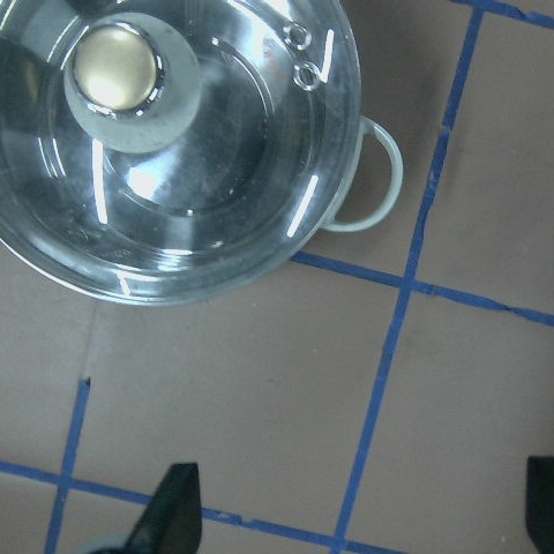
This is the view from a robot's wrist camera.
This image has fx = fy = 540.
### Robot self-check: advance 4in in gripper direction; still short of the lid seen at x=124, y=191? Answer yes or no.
yes

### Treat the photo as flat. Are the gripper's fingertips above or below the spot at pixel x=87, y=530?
above

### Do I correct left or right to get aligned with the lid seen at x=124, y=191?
left

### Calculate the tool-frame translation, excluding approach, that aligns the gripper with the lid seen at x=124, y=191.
left 6.1in, up 3.7in

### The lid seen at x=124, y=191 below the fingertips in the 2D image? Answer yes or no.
no

